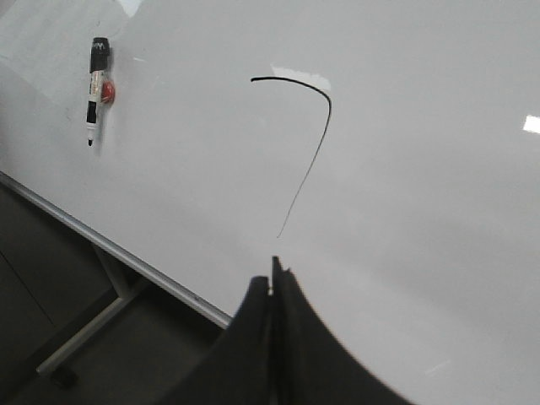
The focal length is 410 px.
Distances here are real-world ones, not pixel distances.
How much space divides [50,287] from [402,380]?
102.6 centimetres

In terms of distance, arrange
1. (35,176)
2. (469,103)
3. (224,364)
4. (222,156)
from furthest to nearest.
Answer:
1. (35,176)
2. (222,156)
3. (469,103)
4. (224,364)

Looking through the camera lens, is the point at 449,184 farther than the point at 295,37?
No

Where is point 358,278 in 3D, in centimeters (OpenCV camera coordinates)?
(8.3, 7.9, 38.1)

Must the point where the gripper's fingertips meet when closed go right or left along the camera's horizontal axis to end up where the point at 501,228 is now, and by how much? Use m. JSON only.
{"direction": "right", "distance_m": 0.169}

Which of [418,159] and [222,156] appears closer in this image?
[418,159]

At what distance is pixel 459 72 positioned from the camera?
32.2 cm

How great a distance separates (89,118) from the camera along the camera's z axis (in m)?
0.56

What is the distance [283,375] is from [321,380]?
0.02 meters

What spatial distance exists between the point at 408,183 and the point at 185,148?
0.877 ft

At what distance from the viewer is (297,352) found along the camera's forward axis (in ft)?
0.25

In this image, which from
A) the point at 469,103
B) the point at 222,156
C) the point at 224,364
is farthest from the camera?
the point at 222,156

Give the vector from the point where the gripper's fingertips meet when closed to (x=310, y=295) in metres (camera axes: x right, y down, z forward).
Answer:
(0.040, 0.070, 0.295)

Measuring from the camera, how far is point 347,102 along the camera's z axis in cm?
38.0

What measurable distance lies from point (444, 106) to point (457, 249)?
0.11m

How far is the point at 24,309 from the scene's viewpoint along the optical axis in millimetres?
1079

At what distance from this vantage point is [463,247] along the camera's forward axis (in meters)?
0.32

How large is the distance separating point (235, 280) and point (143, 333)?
0.89 m

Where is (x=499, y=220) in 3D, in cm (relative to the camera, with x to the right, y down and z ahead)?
(17.1, 2.0, 30.9)

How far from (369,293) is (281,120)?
0.19 m

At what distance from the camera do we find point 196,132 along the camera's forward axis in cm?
48.7

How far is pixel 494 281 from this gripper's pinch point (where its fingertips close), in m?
0.26

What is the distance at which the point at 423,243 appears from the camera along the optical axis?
34.4 cm

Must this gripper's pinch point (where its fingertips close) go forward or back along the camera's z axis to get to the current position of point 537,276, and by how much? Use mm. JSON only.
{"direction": "forward", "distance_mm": 179}

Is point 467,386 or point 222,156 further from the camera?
point 222,156

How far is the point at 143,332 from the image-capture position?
123.1cm

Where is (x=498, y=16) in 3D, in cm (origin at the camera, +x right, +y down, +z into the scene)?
(16.9, -12.9, 30.6)
